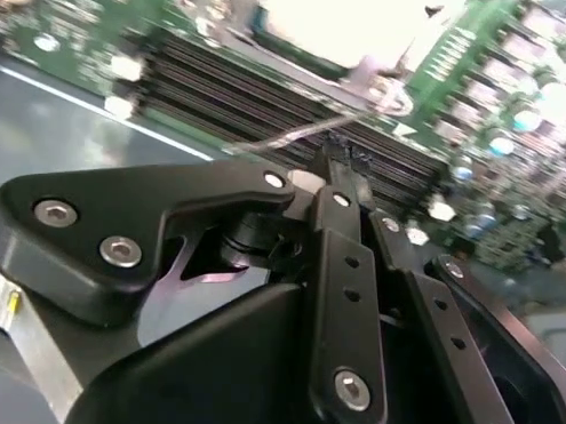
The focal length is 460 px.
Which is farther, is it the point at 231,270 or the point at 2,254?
the point at 231,270

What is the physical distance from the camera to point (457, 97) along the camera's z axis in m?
0.178

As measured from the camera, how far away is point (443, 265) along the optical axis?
117 mm

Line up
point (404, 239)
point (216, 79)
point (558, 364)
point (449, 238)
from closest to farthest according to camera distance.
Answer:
point (558, 364)
point (404, 239)
point (216, 79)
point (449, 238)

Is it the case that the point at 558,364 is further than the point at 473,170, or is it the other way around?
the point at 473,170

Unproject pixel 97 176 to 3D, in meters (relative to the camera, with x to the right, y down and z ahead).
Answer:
(-0.034, -0.007, 0.084)

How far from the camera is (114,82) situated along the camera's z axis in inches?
7.26

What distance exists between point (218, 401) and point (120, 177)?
47mm

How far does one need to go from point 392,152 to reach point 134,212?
0.479 feet

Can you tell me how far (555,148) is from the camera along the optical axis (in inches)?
7.42

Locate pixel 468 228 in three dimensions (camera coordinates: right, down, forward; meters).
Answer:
(0.091, 0.008, 0.219)

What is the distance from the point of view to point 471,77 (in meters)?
0.172

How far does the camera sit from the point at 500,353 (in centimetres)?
9.7

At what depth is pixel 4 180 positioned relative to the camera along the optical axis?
0.561 ft

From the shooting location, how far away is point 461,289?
10.9 cm

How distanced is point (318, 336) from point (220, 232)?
46 mm

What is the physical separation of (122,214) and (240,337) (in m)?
0.029

